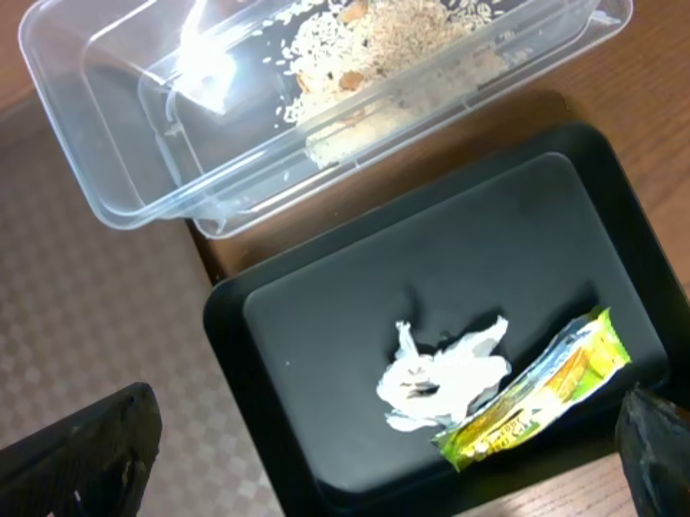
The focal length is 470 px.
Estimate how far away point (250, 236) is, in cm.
33.4
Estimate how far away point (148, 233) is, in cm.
34.3
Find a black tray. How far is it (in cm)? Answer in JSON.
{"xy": [603, 216], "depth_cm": 30.0}
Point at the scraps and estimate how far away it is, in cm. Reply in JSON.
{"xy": [387, 42], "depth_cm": 31.8}
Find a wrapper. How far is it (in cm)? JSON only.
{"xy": [538, 395], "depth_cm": 28.8}
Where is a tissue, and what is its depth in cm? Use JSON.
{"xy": [439, 376], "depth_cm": 29.6}
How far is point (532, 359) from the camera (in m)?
0.305
